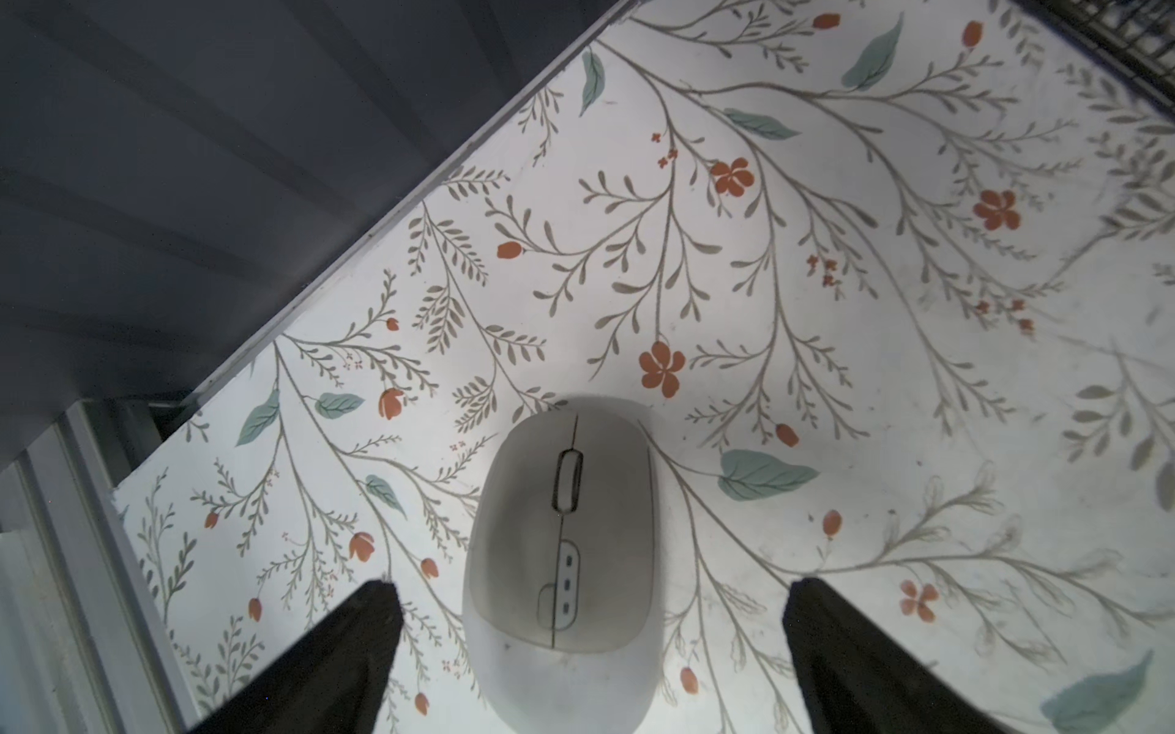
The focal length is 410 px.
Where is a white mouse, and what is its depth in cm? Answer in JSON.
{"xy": [560, 613], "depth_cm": 12.2}
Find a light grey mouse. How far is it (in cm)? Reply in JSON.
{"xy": [560, 546], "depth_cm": 12.7}
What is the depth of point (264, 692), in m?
0.064
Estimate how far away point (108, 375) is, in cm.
20.3
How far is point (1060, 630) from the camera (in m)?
0.127
